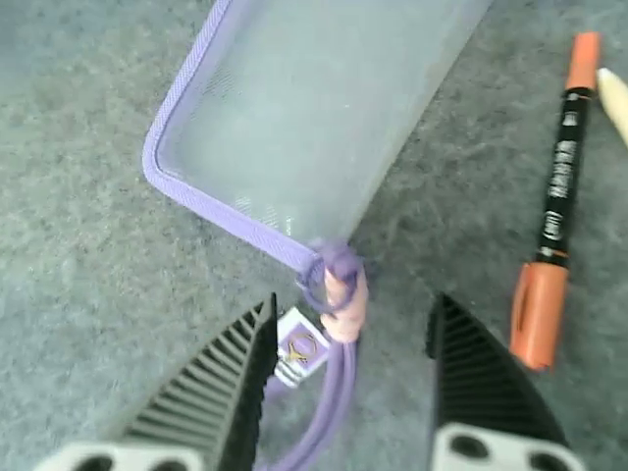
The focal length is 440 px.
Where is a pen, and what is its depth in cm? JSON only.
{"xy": [542, 288], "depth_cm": 17.6}
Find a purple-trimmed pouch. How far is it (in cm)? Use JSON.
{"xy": [295, 102], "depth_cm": 22.7}
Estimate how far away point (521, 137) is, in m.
0.197
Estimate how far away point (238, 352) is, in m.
0.105
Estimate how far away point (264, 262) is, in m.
0.218
